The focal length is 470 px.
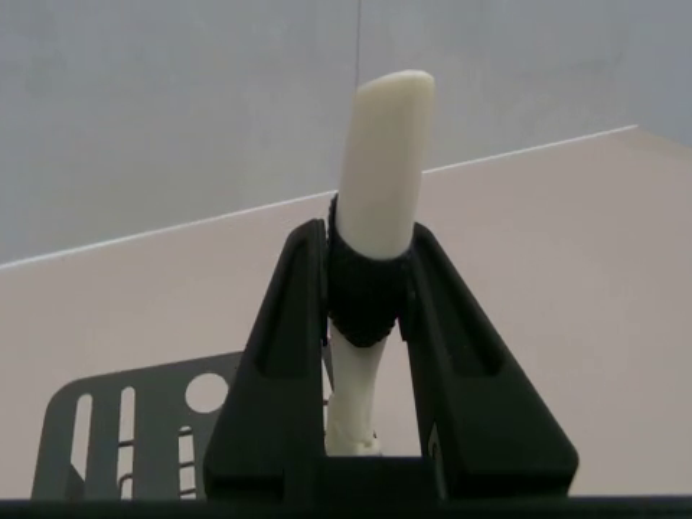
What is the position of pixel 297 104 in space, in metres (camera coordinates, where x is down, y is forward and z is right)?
(-0.164, 0.497, -0.052)

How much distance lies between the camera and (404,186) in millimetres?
86

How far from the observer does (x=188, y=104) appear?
44.8 centimetres

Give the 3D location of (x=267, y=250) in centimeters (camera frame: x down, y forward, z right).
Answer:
(-1.0, 49.5, -8.3)

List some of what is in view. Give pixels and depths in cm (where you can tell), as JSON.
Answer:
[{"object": "rack", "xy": [127, 424]}, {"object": "utensil", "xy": [388, 144], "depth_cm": 8.3}]

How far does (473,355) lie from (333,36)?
0.458m

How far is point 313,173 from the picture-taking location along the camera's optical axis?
55.6 cm

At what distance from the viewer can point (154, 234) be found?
0.511m

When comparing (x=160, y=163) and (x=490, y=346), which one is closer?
(x=490, y=346)

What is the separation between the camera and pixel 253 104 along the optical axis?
1.564ft

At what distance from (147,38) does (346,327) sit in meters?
0.398

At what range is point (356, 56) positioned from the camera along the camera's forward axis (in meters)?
0.492

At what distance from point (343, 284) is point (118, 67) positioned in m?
0.401

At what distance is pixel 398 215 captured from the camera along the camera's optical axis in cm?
8.9

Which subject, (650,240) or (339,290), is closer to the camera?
(339,290)

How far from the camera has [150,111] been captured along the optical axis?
43.8 centimetres

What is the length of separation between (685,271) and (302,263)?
19.87 inches
